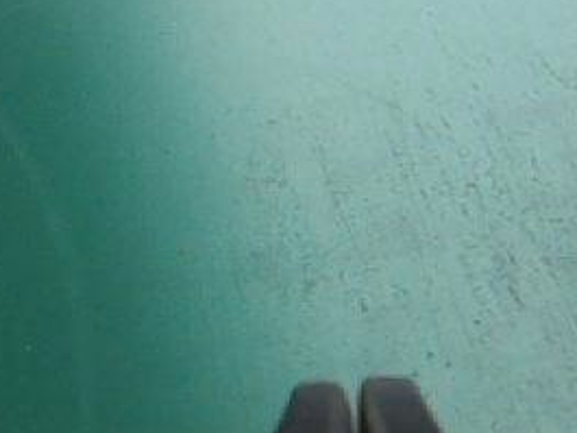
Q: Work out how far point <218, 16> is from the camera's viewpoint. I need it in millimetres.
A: About 737 millimetres
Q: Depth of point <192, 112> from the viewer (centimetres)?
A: About 67.7 centimetres
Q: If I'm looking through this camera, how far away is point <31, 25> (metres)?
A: About 0.763 metres
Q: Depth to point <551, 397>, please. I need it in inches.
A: About 19.9 inches
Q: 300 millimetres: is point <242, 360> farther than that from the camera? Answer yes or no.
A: Yes
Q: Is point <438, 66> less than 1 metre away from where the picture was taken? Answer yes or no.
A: Yes
